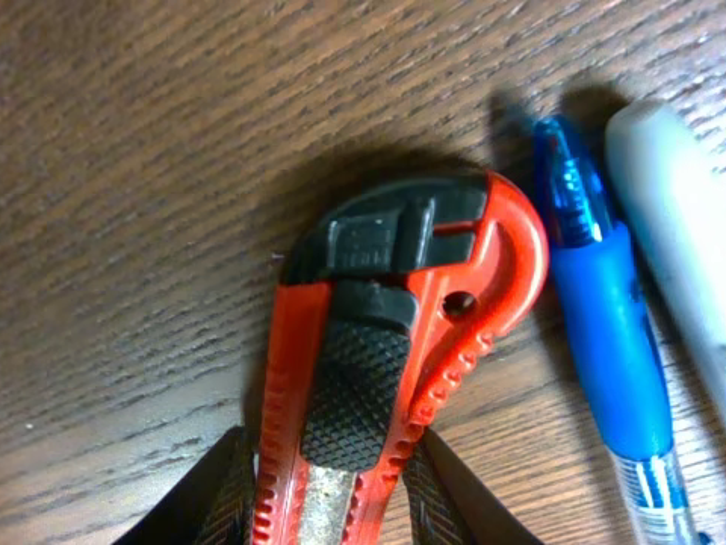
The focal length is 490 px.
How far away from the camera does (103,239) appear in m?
0.081

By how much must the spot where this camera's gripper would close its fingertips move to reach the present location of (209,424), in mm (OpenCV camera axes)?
(-25, -4, 2)

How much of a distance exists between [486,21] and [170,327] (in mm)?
71

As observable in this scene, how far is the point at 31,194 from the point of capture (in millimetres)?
78

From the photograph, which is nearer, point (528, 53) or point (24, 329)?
point (528, 53)

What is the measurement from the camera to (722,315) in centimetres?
7.5

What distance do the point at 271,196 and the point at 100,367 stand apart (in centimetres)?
5.0

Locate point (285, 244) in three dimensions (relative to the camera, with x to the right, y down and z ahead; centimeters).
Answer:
(-1.3, -0.5, 8.0)

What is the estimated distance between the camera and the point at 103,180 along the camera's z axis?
7.7cm

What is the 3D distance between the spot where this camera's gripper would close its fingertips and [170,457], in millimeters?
36

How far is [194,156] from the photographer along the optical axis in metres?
0.075

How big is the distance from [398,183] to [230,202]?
0.091 ft

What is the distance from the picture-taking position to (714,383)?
8.1cm

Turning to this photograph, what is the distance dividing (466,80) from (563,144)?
1.6cm

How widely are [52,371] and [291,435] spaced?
0.052m

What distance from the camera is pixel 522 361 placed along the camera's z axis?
0.089 meters

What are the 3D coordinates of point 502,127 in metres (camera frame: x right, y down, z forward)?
(0.020, -0.021, 0.072)

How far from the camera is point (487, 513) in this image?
6.3 cm

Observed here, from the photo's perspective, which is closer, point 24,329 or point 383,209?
point 383,209

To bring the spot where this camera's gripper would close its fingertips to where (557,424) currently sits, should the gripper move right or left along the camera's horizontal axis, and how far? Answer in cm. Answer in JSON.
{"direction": "right", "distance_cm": 4.3}

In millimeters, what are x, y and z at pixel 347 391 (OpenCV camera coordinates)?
(-2, 18, 74)

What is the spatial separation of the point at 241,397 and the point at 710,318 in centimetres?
7.9

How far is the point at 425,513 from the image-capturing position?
7.9 cm
